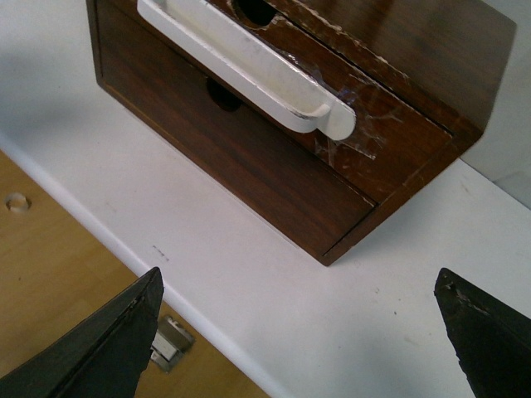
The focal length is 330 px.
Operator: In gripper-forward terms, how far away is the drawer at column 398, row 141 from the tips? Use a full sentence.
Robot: Projected onto the approach axis, the distance from the fingertips to the drawer at column 398, row 141 comes to 14.0 centimeters.
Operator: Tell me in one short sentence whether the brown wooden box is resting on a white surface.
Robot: Yes, the brown wooden box is resting on a white surface.
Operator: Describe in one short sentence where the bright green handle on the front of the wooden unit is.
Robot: The handle on the front of the wooden unit is white, not bright green, and it is attached to the upper part of the front.
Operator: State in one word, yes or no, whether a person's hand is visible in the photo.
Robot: No
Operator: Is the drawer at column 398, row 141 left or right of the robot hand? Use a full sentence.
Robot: The drawer at column 398, row 141 is positioned to the gripper's right.
